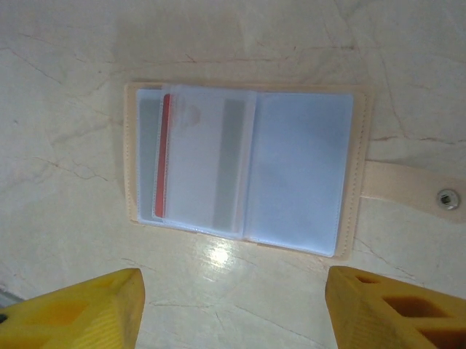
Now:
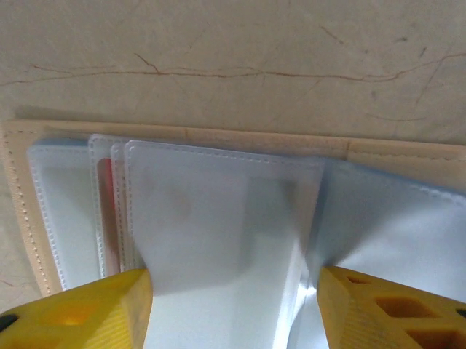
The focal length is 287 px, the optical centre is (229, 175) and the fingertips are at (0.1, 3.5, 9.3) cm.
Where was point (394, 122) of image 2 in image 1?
[288, 77]
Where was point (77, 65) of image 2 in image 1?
[162, 59]
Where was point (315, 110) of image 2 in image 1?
[256, 74]
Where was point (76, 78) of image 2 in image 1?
[160, 65]
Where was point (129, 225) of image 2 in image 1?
[173, 127]
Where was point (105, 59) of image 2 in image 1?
[174, 57]
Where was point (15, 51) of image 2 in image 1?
[139, 55]
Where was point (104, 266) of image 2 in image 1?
[159, 152]
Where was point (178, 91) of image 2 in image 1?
[200, 69]
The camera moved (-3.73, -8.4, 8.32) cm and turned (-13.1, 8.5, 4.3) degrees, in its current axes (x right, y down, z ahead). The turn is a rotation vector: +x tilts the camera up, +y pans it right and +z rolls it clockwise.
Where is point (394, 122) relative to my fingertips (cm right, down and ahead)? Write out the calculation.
In image 1: (288, 77)
Lens distortion: small
Corrected for the turn = (288, 77) rotated by (13.1, -8.5, -4.3) degrees = (238, -4)
Disparity in x = 238 - 394 = -156 px
Pixels from centre = 238 - 229 = 9 px
Depth = (focal length × move right - pixels from centre × move ahead) / disparity = (287 × (-3.73) - 9 × 8.32) / (-156) = (-1070.51 - 74.88) / (-156) = -1145.39 / (-156) = 7.3 cm
Right of the camera = (x - centre x) × depth / focal length = (394 - 229) × 7.3 / 287 = 4.2 cm
Down from the camera = (y - centre y) × depth / focal length = (122 - 175) × 7.3 / 287 = -1.3 cm
Offset = (right, down, depth) - fingertips = (4.2, -1.3, 7.3) - (0.1, 3.5, 9.3) = (4.1, -4.8, -2.0) cm
Between the fingers? no
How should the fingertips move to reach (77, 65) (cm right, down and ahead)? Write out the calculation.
In image 1: (162, 59)
Lens distortion: small
Corrected for the turn = (162, 59) rotated by (13.1, -8.5, -4.3) degrees = (89, -28)
Disparity in y = -28 - 65 = -93 px
Pixels from centre = -28 - 175 = -203 px
Depth = (focal length × move down - pixels from centre × move ahead) / disparity = (287 × (-8.4) - (-203) × 8.32) / (-93) = (-2410.8 - (-1688.96)) / (-93) = -721.84 / (-93) = 7.8 cm
Right of the camera = (x - centre x) × depth / focal length = (77 - 229) × 7.8 / 287 = -4.1 cm
Down from the camera = (y - centre y) × depth / focal length = (65 - 175) × 7.8 / 287 = -3.0 cm
Offset = (right, down, depth) - fingertips = (-4.1, -3.0, 7.8) - (0.1, 3.5, 9.3) = (-4.2, -6.5, -1.5) cm
Between the fingers? no
